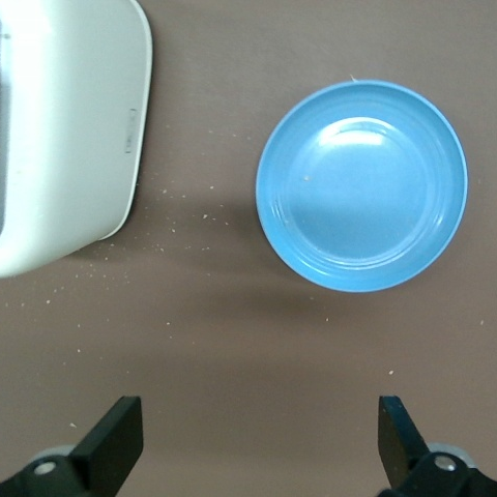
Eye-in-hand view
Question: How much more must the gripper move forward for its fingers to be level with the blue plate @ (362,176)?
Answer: Approximately 0.239 meters.

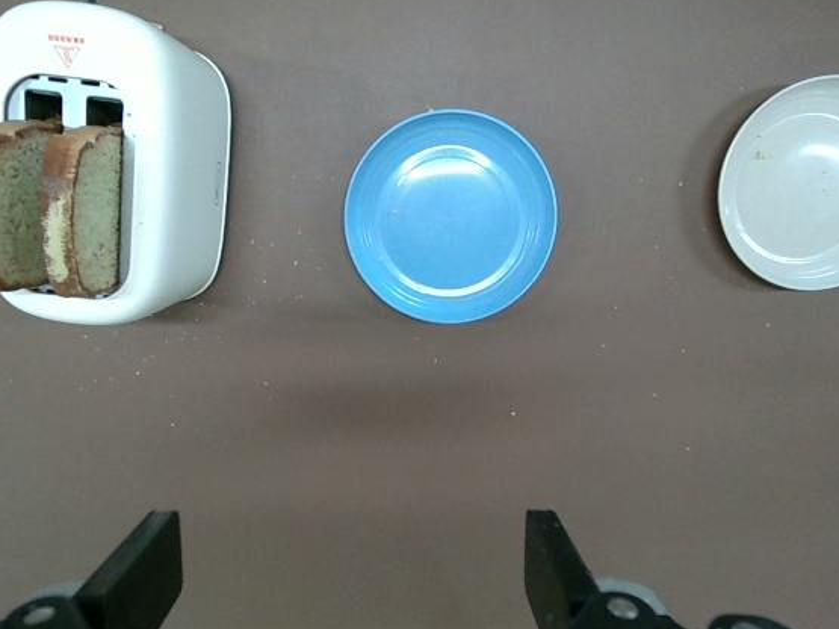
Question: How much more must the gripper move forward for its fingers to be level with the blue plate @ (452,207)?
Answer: Approximately 0.408 meters.

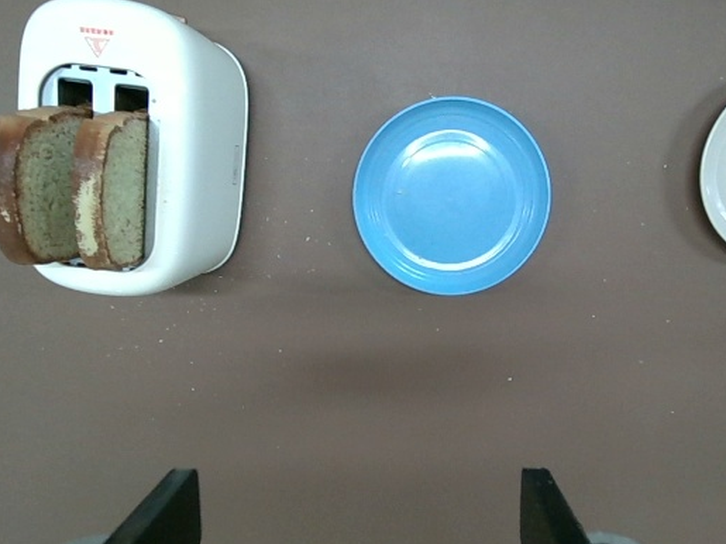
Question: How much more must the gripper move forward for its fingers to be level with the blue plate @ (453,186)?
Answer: Approximately 0.411 meters.

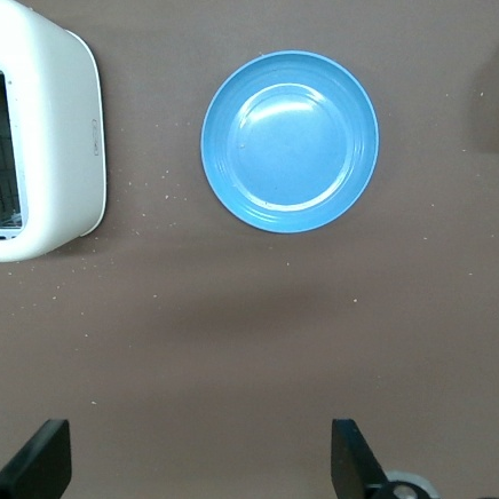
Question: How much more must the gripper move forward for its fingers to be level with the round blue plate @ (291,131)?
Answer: Approximately 0.361 meters.

